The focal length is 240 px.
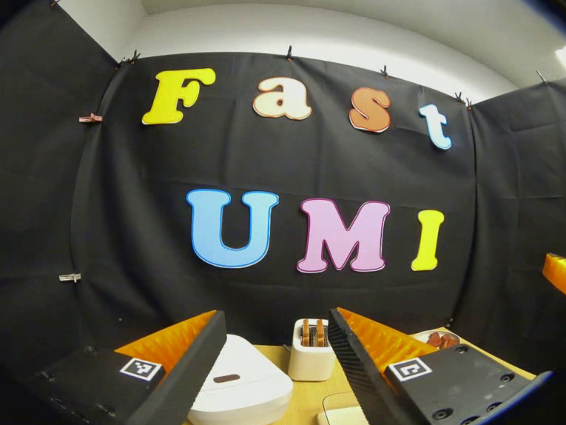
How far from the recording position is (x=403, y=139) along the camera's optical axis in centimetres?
89.0

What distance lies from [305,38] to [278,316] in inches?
58.53

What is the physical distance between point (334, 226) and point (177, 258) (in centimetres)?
58.8

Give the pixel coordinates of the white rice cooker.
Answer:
(240,389)

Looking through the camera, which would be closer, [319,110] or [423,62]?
[319,110]

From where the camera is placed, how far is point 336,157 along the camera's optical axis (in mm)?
864

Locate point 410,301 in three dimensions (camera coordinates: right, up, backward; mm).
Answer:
(569, -450, -873)

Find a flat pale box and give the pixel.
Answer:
[344, 420]

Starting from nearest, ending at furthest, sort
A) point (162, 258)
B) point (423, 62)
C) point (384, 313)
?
1. point (162, 258)
2. point (384, 313)
3. point (423, 62)

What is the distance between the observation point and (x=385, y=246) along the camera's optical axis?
2.836ft

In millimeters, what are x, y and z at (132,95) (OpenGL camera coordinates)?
(-673, 590, -781)

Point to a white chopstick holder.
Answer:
(311,360)

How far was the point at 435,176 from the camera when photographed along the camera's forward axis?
35.34 inches

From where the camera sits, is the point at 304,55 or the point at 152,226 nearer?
the point at 152,226

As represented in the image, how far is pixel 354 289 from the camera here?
851 mm

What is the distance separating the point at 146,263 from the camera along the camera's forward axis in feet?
2.500

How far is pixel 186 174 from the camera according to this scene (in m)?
0.809

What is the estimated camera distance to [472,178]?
92.6 centimetres

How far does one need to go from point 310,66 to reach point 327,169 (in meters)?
0.574

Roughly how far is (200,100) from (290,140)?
421mm
